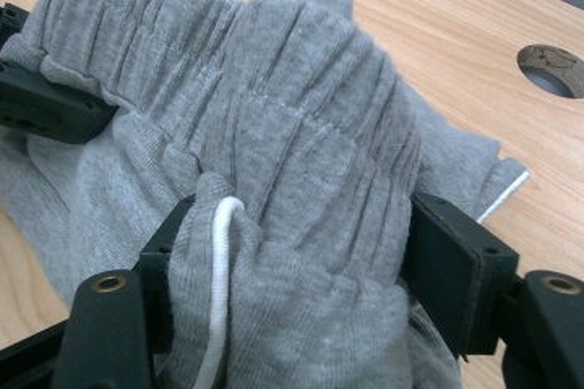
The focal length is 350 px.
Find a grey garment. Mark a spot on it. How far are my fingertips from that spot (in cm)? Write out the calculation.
Where the fingertips would meet: at (309, 214), depth ≈ 11.2 cm
Grey garment: at (271, 112), depth ≈ 8.6 cm
Ahead = object depth - fingertip depth = 8.6 - 11.2 = -2.6 cm
Right of the fingertips ≈ -1.1 cm
Down from the fingertips ≈ -2.6 cm
Distance = sqrt(ahead^2 + right^2 + down^2) = sqrt((-2.6)^2 + (-1.1)^2 + (-2.6)^2) = 3.8 cm
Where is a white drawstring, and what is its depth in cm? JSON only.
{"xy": [231, 205], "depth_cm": 8.2}
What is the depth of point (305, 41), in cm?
8.3
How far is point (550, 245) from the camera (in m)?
0.158
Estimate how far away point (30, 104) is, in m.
0.099
